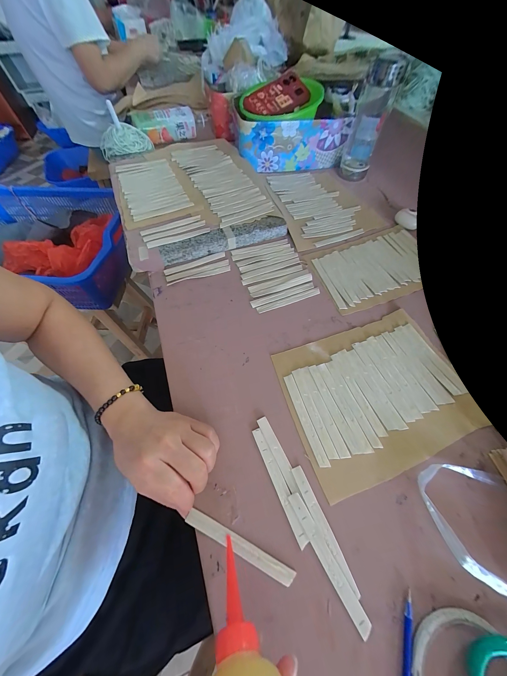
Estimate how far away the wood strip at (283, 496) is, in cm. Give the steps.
Opposite edges: (257, 428), (306, 546)
Physical size ≈ 14.0 cm
Apparent size = √((306 - 257)² + (546 - 428)²) = 128 px
Focal length ≈ 220 px
Distance = focal length × physical size / apparent size = 220 × 14.0 / 128 = 24.1 cm
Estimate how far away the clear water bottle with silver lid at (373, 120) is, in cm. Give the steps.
Opposite edges: (398, 49), (346, 180)
Physical size ≈ 30.9 cm
Apparent size = √((398 - 346)² + (180 - 49)²) = 141 px
Distance = focal length × physical size / apparent size = 220 × 30.9 / 141 = 48.2 cm
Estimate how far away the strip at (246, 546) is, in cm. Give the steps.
Opposite edges: (188, 514), (293, 581)
Physical size ≈ 12.3 cm
Apparent size = √((293 - 188)² + (581 - 514)²) = 125 px
Distance = focal length × physical size / apparent size = 220 × 12.3 / 125 = 21.6 cm
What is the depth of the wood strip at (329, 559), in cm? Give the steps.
Opposite edges: (291, 495), (369, 635)
Physical size ≈ 15.6 cm
Apparent size = √((369 - 291)² + (635 - 495)²) = 160 px
Distance = focal length × physical size / apparent size = 220 × 15.6 / 160 = 21.4 cm
